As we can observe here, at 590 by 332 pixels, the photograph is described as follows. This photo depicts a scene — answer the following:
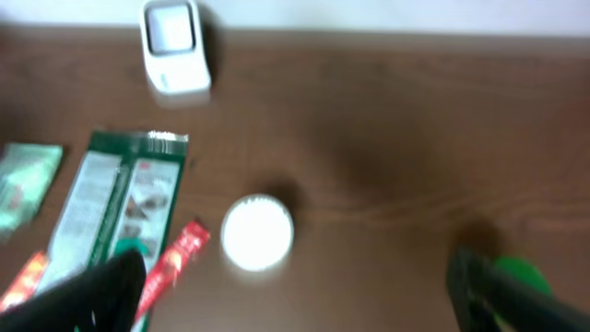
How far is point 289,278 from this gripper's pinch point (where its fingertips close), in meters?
0.314

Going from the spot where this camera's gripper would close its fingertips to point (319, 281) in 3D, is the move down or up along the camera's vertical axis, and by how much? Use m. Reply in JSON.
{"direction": "down", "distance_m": 0.117}

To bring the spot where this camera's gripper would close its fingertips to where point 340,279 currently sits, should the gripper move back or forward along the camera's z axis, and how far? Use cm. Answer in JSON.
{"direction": "forward", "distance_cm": 29.2}

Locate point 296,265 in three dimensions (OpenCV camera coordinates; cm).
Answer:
(0.5, 13.2, 39.4)

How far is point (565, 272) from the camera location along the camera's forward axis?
1.264ft

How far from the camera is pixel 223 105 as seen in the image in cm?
48.6

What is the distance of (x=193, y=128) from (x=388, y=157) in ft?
0.999

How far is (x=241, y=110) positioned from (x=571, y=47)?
582 millimetres

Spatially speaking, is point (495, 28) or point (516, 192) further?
point (495, 28)

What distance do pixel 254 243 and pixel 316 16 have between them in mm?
398

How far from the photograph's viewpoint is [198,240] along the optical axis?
0.401m

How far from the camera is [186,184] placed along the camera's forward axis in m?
0.436

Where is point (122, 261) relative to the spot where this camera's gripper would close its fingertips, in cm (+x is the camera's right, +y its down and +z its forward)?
(-4.8, -0.8, -1.1)

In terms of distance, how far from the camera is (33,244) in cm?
40.7

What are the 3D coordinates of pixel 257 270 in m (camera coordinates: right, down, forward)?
(-0.045, 0.139, 0.392)

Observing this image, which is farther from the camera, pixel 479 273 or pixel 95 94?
pixel 95 94

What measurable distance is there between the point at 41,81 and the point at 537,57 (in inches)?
33.65

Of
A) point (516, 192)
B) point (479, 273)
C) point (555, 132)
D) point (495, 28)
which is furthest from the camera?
point (495, 28)

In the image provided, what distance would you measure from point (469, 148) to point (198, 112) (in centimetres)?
42.6

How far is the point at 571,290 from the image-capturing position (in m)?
0.377

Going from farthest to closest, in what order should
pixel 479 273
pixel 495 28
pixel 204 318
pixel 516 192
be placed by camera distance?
pixel 495 28 → pixel 516 192 → pixel 204 318 → pixel 479 273

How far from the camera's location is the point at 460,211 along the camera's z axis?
0.416 meters

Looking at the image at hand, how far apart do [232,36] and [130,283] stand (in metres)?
0.529

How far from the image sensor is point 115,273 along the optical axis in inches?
3.14

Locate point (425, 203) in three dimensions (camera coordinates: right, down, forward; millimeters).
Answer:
(188, 55, 422)

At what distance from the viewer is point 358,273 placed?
0.389m

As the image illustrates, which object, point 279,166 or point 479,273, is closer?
point 479,273
